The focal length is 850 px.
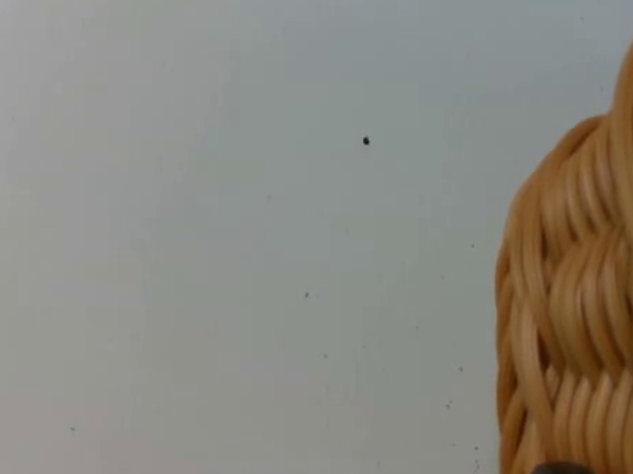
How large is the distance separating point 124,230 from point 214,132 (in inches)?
1.58

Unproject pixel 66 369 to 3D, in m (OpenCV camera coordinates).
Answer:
(-0.062, 0.033, 0.211)

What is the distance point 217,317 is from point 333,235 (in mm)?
45

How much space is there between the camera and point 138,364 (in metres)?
0.219

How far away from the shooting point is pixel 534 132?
0.292 meters

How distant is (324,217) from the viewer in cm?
25.4

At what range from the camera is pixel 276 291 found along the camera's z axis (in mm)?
241

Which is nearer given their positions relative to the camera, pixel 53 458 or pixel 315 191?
pixel 53 458

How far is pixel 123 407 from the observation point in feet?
0.705

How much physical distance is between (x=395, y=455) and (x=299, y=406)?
1.20 inches

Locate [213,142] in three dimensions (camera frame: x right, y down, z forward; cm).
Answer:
(-2.9, -2.7, 24.4)

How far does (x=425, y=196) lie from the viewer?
269 mm

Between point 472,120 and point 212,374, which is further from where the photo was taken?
point 472,120

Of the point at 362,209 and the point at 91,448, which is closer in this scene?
the point at 91,448

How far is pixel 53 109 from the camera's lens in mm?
226

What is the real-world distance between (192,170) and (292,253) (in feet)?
0.121

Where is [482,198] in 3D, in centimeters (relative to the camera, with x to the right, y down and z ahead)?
(5.3, -1.2, 27.5)

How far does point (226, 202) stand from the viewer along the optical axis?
24.1cm

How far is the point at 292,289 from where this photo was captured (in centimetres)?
24.3

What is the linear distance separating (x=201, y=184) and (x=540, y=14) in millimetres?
150
